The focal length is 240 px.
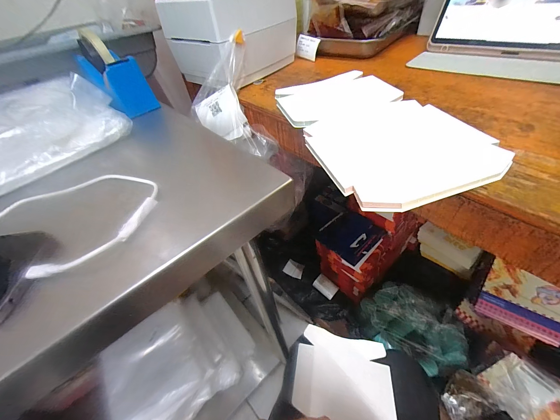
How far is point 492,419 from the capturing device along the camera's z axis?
622 millimetres

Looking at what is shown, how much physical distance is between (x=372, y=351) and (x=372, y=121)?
0.424m

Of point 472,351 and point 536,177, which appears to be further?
point 472,351

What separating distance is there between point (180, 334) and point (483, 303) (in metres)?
0.844

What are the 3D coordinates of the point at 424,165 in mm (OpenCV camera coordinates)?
(155, -48, 262)

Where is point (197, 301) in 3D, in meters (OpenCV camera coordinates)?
(-0.266, 0.297, 0.785)

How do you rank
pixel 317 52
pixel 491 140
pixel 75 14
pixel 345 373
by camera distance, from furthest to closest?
pixel 75 14
pixel 317 52
pixel 345 373
pixel 491 140

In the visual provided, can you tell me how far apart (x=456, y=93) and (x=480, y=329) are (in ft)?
2.295

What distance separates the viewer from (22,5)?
569mm

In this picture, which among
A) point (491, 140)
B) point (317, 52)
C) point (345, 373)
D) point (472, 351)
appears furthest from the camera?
point (472, 351)

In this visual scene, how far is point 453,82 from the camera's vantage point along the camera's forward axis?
40.3 centimetres

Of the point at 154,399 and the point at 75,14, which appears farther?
the point at 75,14

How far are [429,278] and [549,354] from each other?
358 millimetres

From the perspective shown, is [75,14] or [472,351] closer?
[75,14]

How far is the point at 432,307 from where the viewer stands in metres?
0.769

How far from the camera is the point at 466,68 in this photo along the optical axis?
0.439 meters

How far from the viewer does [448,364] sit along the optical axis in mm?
672

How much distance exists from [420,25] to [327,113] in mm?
500

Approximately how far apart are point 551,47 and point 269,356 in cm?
94.5

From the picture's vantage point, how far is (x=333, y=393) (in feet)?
1.396

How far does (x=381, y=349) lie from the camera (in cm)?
47.3

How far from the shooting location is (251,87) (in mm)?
484

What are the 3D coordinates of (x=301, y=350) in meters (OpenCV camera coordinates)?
(0.041, 0.265, 0.457)
